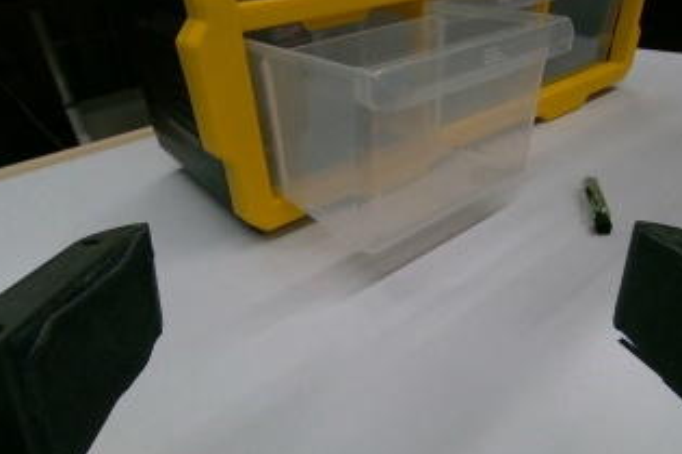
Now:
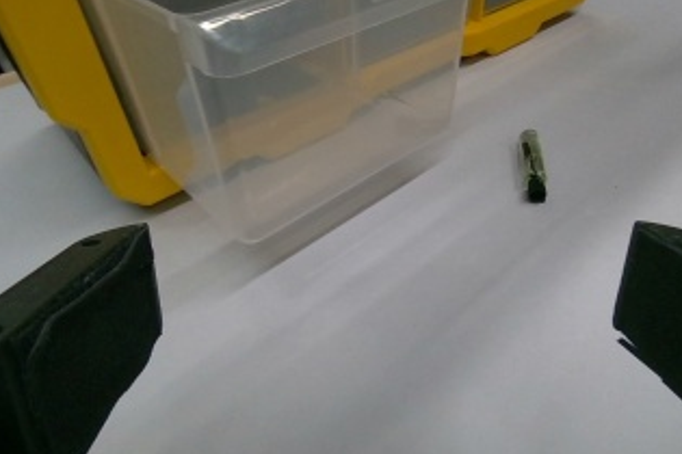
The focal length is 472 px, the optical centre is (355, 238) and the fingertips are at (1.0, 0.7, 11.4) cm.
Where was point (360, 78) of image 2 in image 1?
[441, 134]
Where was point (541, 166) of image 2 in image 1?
[604, 204]
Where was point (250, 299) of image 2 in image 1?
[363, 303]
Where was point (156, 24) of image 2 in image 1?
[329, 76]
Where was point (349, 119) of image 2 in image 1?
[430, 168]
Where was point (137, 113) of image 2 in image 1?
[275, 151]
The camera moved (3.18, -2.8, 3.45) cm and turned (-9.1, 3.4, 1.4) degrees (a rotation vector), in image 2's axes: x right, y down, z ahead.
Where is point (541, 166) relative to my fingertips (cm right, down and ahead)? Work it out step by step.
In image 1: (604, 204)
Lens distortion: small
With the camera's turn undone = (604, 204) rotated by (9.1, -3.4, -1.4) degrees = (573, 123)
Disparity in y = 123 − 166 = -43 px
Pixels from centre = 123 − 238 = -115 px
Depth = (focal length × move down − pixels from centre × move ahead) ÷ disparity = (472 × (-2.8) − (-115) × 3.45) ÷ (-43) = (-1321.6 − (-396.75)) ÷ (-43) = -924.85 ÷ (-43) = 21.5 cm
Right of the camera = (x − centre x) × depth ÷ focal length = (541 − 355) × 21.5 ÷ 472 = 8.5 cm
Down from the camera = (y − centre y) × depth ÷ focal length = (166 − 238) × 21.5 ÷ 472 = -3.3 cm
Offset = (right, down, depth) − fingertips = (8.5, -3.3, 21.5) − (1.0, 0.7, 11.4) = (7.5, -4.0, 10.1) cm
Between the fingers? no
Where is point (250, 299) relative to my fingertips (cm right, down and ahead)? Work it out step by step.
In image 1: (363, 303)
Lens distortion: small
With the camera's turn undone = (363, 303) rotated by (9.1, -3.4, -1.4) degrees = (336, 228)
Disparity in x = 336 − 250 = 86 px
Pixels from centre = 336 − 355 = -19 px
Depth = (focal length × move right − pixels from centre × move ahead) ÷ disparity = (472 × 3.18 − (-19) × 3.45) ÷ 86 = (1500.96 − (-65.55)) ÷ 86 = 1566.51 ÷ 86 = 18.2 cm
Right of the camera = (x − centre x) × depth ÷ focal length = (250 − 355) × 18.2 ÷ 472 = -4.0 cm
Down from the camera = (y − centre y) × depth ÷ focal length = (299 − 238) × 18.2 ÷ 472 = 2.4 cm
Offset = (right, down, depth) − fingertips = (-4.0, 2.4, 18.2) − (1.0, 0.7, 11.4) = (-5.0, 1.7, 6.8) cm
Between the fingers? no
